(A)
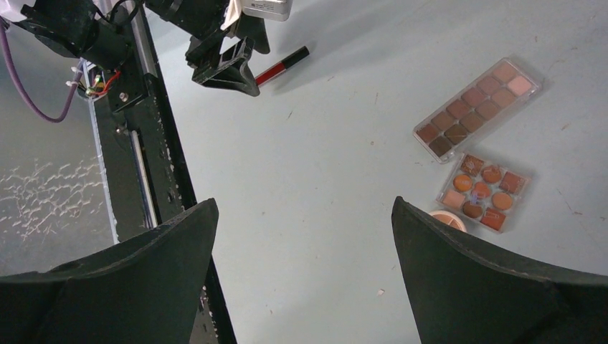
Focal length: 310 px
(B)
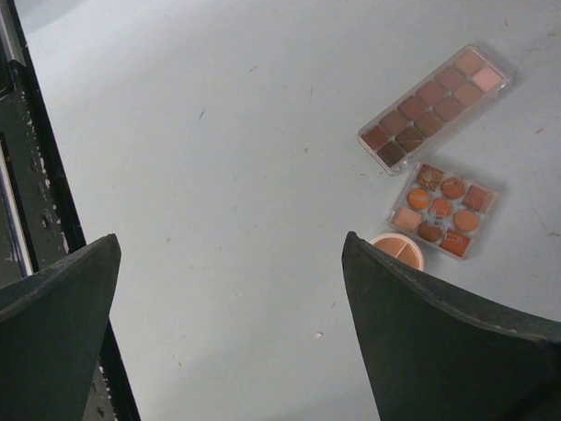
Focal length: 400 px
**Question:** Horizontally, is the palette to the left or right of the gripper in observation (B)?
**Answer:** right

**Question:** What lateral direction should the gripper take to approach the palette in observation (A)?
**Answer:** right

